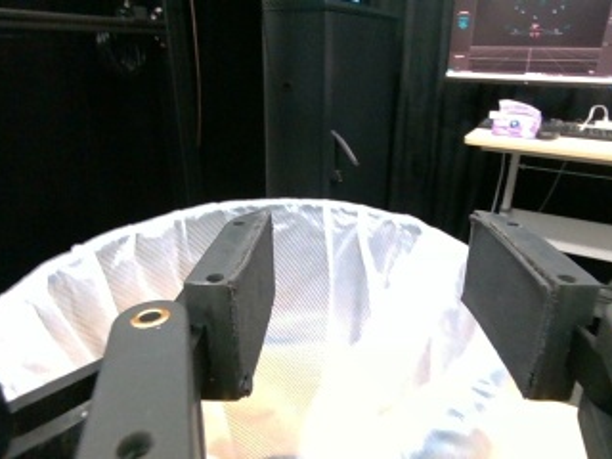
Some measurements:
> Any white bin liner in view?
yes
> Point to a small purple box, then give the depth in m.
(517,119), 1.3m
> Does this frame include the dark cabinet?
yes
> the depth at the spot at (159,203)? A rough figure will do.
Approximately 1.5m.
> Check whether the camera can see a desk.
yes
